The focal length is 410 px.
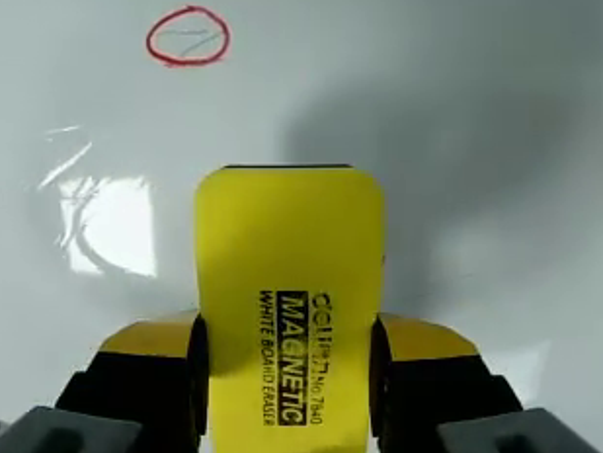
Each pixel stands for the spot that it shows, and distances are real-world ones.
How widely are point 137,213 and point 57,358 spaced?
0.358ft

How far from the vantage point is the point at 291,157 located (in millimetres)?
162

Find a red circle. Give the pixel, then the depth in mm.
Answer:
[188, 38], 148 mm

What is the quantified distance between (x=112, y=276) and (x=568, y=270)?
0.225 metres

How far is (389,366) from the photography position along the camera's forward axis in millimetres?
86

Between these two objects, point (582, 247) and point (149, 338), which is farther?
point (582, 247)

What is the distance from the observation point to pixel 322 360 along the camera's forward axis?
103mm

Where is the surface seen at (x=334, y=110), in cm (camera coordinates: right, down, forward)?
(1.3, -4.5, 15.7)

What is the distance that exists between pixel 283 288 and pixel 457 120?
10.7 centimetres

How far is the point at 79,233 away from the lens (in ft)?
0.568

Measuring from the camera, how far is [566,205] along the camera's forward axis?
6.71 inches

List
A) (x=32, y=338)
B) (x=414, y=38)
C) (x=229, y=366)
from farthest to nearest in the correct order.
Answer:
(x=32, y=338) → (x=414, y=38) → (x=229, y=366)

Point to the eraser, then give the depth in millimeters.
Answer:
(283, 317), 102 millimeters

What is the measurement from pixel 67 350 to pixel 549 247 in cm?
25.3

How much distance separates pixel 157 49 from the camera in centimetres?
14.9

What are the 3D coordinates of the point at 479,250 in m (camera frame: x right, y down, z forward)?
(0.080, 0.014, 0.176)

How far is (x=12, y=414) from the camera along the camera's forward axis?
216mm

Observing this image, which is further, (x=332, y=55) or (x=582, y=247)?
(x=582, y=247)

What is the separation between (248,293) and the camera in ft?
0.331
